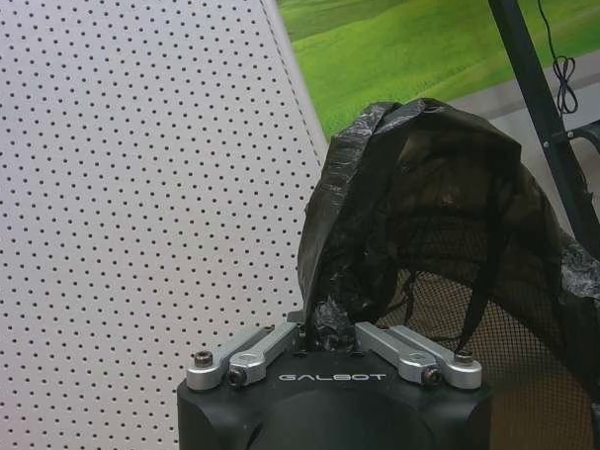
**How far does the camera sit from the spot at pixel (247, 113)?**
19.2 inches

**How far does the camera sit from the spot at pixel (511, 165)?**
8.6 inches

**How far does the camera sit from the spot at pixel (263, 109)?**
19.2 inches

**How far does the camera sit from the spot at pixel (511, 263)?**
10.3 inches

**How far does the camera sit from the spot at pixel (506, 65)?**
42.1 inches

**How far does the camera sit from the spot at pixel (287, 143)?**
19.2 inches

